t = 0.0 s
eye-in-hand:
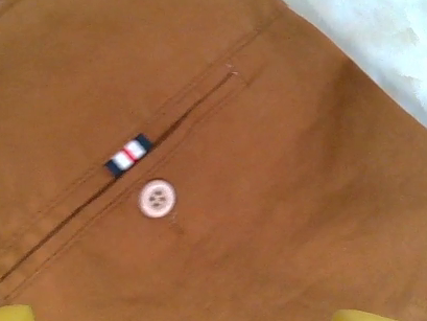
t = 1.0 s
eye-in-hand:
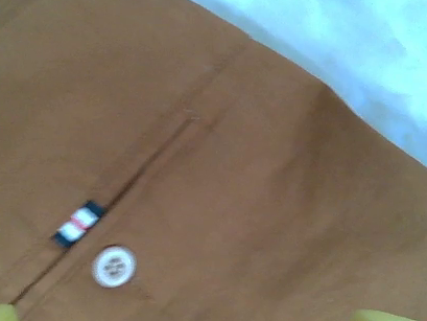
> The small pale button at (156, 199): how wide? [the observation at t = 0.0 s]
About 0.015 metres.
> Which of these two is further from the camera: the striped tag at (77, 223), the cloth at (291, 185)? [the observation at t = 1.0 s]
It would be the cloth.
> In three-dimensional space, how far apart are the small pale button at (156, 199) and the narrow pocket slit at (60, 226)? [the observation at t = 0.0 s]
0.037 metres
